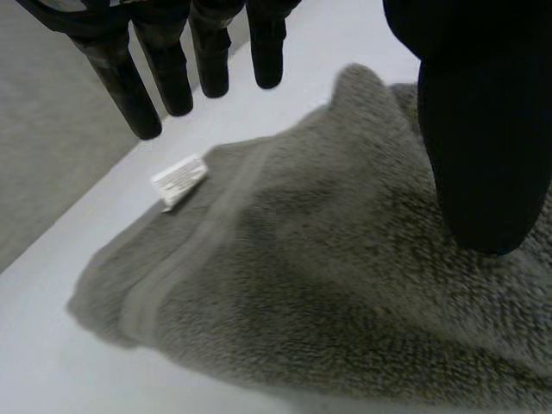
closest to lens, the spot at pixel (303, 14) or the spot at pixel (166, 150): the spot at pixel (166, 150)
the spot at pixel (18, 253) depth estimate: 53 cm
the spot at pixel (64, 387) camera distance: 23 cm
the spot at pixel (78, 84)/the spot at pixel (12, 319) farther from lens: the spot at pixel (78, 84)
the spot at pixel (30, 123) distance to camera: 51 cm
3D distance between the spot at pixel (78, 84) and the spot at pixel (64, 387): 49 cm
